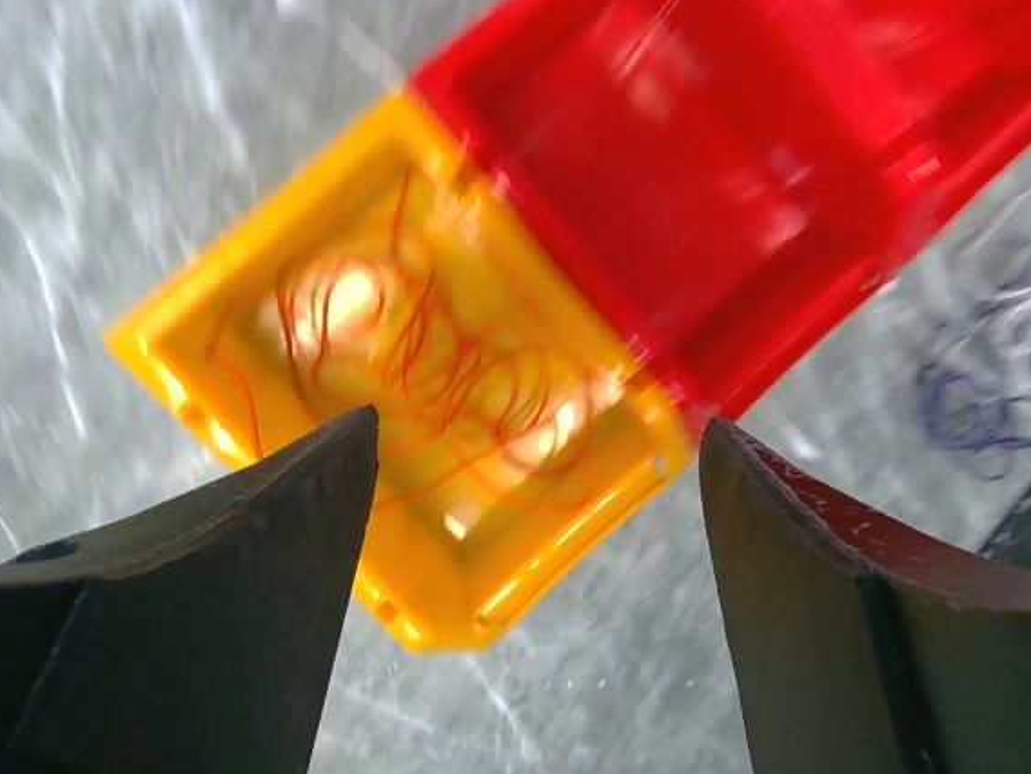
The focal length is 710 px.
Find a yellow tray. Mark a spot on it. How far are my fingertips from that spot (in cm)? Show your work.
Where the fingertips would meet: at (537, 430), depth: about 14.9 cm
Yellow tray: at (383, 286), depth: about 29.9 cm
Forward = object depth - fingertip depth = 29.9 - 14.9 = 15.0 cm
Right of the fingertips: about -7.0 cm
Down from the fingertips: about -4.3 cm
Distance = sqrt(forward^2 + right^2 + down^2) = sqrt(15.0^2 + (-7.0)^2 + (-4.3)^2) = 17.1 cm
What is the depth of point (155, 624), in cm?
6.9
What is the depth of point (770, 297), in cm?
31.3
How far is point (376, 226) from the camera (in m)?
0.295
